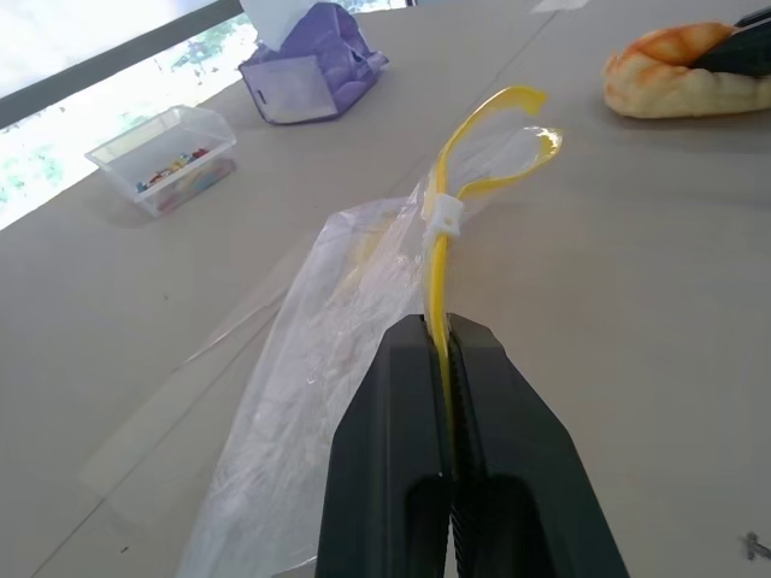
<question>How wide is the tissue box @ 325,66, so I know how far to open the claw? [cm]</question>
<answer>Roughly 7.9 centimetres.</answer>
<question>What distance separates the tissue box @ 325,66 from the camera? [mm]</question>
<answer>Approximately 410 millimetres.</answer>
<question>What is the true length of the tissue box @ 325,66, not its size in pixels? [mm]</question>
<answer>Roughly 125 millimetres at its longest.</answer>
